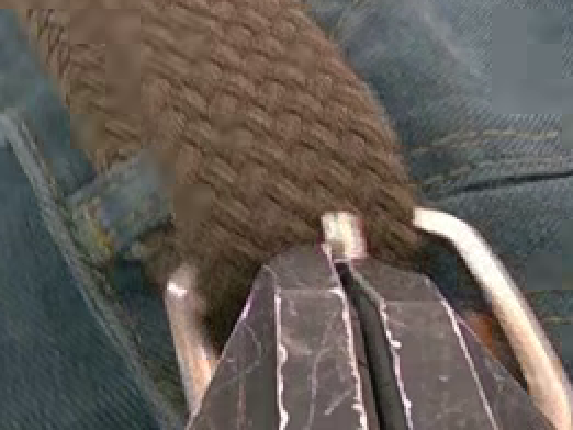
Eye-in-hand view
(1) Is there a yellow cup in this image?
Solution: No.
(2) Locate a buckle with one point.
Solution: (512,330)
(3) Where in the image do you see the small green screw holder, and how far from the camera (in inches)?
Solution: There isn't a small green screw holder in this view.
